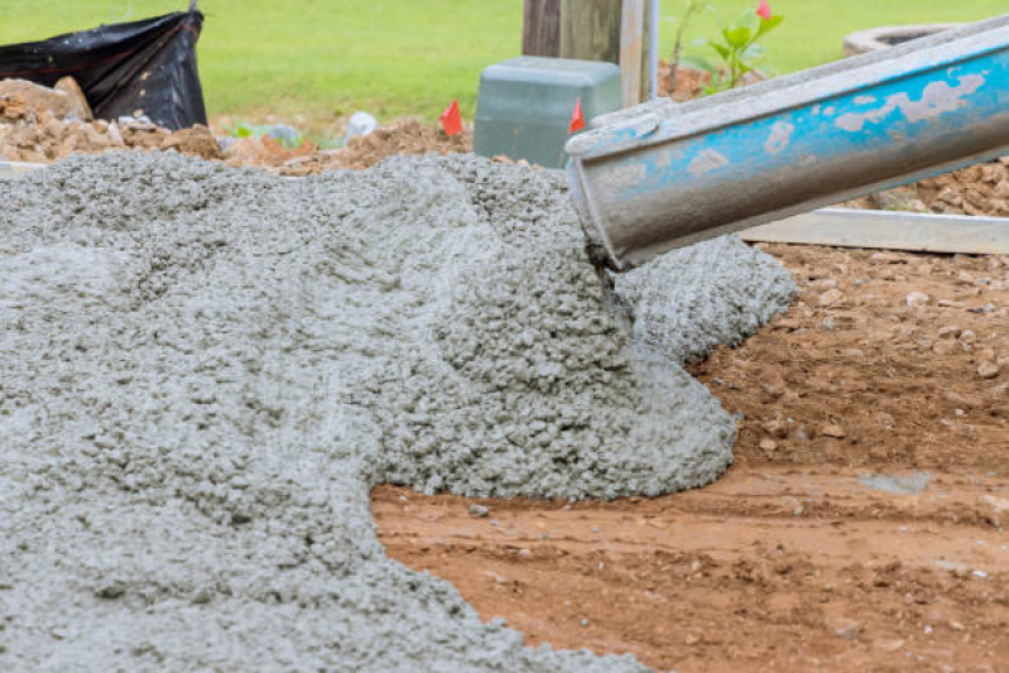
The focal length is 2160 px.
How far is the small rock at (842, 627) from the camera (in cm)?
440.6
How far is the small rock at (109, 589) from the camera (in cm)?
419.5
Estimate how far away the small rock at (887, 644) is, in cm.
428.9
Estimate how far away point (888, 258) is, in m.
8.43
